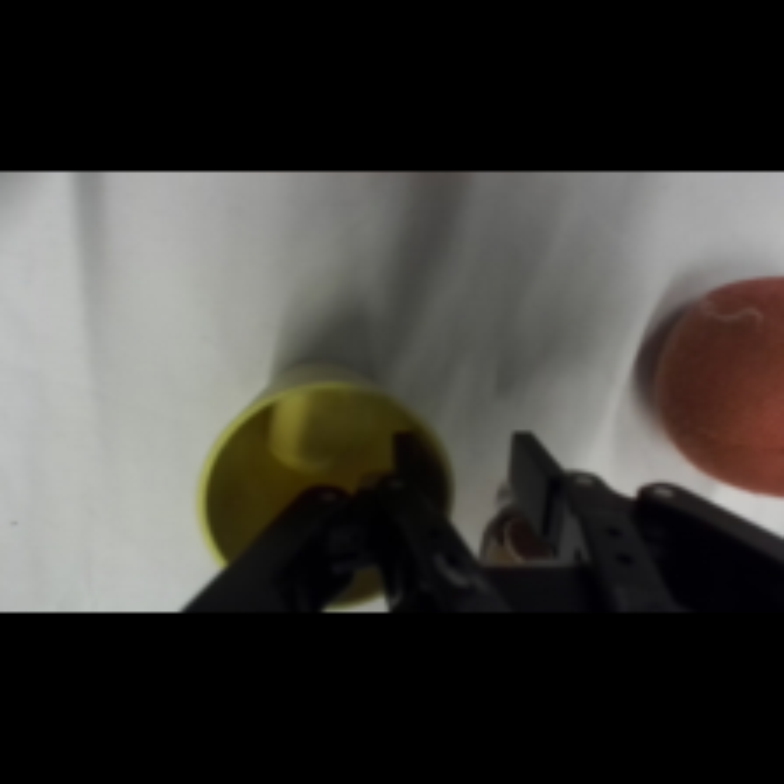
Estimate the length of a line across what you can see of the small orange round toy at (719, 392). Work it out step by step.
True size ≈ 7.7 cm
Edges: (719, 292), (719, 477)
Apparent size = 477 − 292 = 185 px
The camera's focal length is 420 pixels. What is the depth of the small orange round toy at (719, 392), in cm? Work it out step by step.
Depth = focal length × true size / apparent size = 420 × 7.7 / 185 = 17.5 cm
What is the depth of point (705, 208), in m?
0.196
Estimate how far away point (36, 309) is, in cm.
18.3
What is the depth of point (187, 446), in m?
0.207
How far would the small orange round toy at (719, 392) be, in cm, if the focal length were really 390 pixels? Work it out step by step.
Depth = focal length × true size / apparent size = 390 × 7.7 / 185 = 16.2 cm
